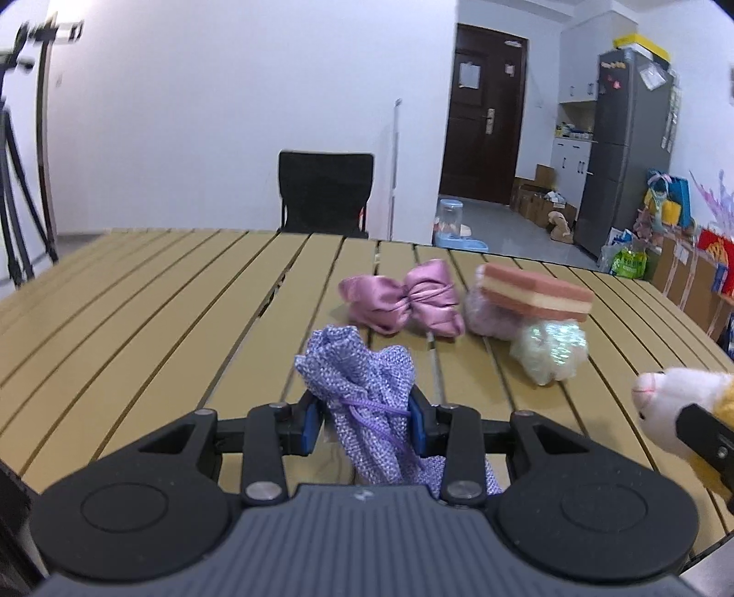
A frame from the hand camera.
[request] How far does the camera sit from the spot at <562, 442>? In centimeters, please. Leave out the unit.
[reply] 7.6
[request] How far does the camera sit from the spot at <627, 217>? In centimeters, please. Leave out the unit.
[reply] 199.5
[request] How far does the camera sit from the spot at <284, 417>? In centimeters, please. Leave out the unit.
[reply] 10.2
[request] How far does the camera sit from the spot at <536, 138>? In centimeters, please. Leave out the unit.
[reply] 338.5
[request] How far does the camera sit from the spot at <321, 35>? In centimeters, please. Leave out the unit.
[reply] 129.1
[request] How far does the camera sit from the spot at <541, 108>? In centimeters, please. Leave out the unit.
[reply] 319.8
